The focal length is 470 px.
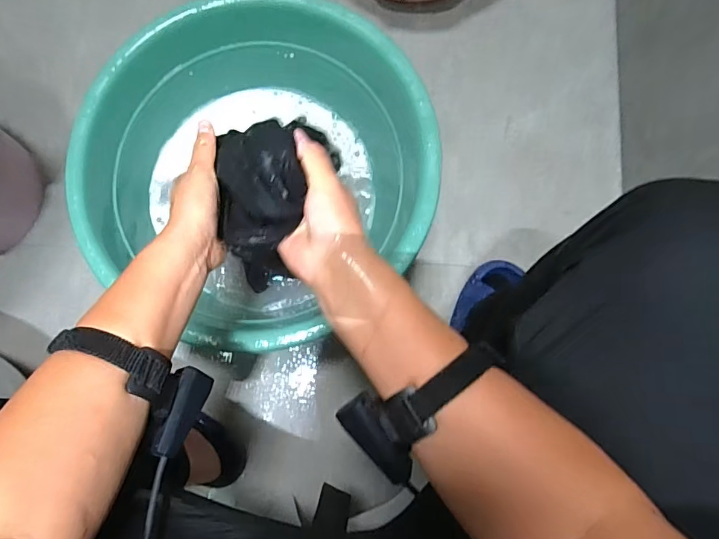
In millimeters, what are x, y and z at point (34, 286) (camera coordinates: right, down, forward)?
(-617, 31, 789)

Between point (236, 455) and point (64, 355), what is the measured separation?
0.540 meters

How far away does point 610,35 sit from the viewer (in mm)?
984

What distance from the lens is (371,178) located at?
844 mm

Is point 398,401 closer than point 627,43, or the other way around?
point 398,401

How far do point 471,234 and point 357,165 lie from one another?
0.237 m

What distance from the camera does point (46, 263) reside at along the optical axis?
79.7 cm

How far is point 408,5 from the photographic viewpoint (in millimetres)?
933

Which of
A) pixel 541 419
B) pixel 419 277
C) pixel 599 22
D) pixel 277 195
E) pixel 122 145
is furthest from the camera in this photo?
pixel 599 22

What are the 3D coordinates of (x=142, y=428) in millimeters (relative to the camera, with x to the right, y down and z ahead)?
(-153, 111, 302)

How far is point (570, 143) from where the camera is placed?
3.047 ft

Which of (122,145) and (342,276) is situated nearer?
(342,276)

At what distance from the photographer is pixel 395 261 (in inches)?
25.36

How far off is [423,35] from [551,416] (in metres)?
0.796

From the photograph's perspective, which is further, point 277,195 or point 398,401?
point 277,195

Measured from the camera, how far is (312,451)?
2.573 ft

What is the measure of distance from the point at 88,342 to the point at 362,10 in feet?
2.760

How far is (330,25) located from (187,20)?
0.214 m

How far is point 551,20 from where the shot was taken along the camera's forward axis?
0.981 m

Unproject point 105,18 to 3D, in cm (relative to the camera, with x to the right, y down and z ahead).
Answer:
(-53.9, -53.1, 90.7)

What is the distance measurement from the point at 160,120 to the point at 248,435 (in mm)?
555

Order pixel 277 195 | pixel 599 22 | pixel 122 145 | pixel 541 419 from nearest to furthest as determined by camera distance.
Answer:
1. pixel 541 419
2. pixel 277 195
3. pixel 122 145
4. pixel 599 22

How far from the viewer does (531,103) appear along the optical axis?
93.8cm
